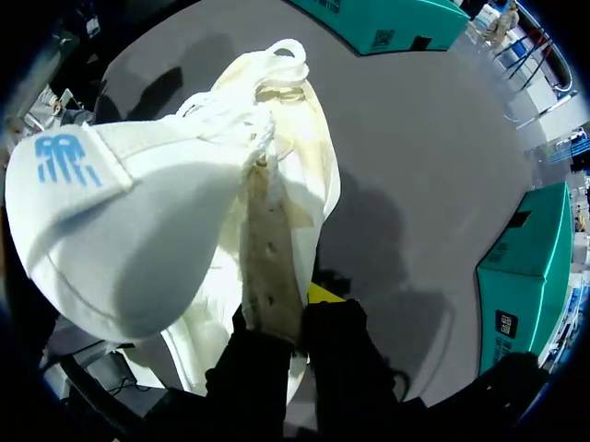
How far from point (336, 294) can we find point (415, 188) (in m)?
0.167

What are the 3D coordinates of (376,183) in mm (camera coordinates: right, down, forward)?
(97, -35, 222)

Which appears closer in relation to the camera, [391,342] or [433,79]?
[391,342]

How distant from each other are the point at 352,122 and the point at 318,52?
0.154 m

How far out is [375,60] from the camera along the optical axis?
9.43 inches

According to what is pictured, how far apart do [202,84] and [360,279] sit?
14.84 inches

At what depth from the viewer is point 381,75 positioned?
0.236 meters

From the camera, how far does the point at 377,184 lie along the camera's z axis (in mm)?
222

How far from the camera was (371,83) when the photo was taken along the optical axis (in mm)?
235

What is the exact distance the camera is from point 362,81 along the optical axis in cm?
23.6

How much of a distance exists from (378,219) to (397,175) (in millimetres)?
64

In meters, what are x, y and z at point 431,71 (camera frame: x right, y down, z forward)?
(0.265, -0.278, 0.236)

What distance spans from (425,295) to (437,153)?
0.663 ft

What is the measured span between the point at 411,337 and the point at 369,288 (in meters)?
0.116

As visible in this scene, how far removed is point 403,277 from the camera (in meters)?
0.210

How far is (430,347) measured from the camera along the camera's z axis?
0.641ft

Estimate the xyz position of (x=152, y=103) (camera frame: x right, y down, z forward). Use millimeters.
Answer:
(-272, -206, 249)

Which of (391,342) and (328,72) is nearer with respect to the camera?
(391,342)

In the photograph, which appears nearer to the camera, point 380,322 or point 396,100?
point 380,322

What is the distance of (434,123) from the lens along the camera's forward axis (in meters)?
0.226

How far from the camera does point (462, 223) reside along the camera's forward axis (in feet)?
0.694
